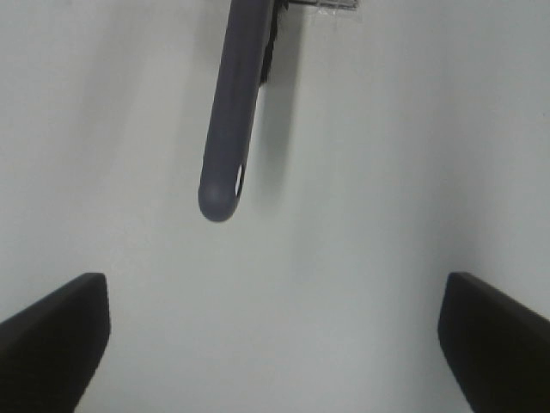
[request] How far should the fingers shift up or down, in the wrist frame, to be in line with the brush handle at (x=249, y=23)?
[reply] 7.4 cm up
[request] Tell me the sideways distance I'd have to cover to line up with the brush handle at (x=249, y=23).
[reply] 1.3 cm to the left
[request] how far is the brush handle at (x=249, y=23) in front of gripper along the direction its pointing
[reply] 20.9 cm
